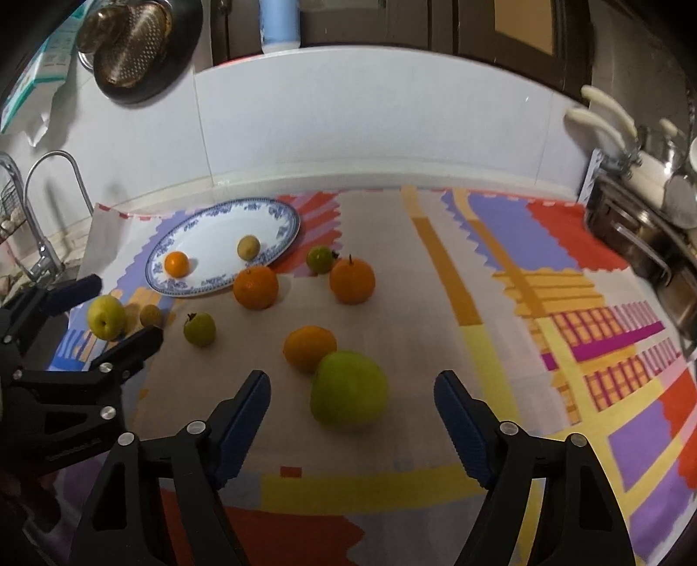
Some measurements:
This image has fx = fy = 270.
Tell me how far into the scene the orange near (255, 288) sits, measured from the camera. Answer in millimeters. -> 214 mm
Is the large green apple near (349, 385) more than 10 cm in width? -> no
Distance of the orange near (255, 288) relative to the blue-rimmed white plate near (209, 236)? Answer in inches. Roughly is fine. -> 7 in
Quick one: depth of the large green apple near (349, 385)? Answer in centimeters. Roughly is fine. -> 14 cm
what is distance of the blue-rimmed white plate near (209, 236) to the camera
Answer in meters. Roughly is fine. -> 0.33 m
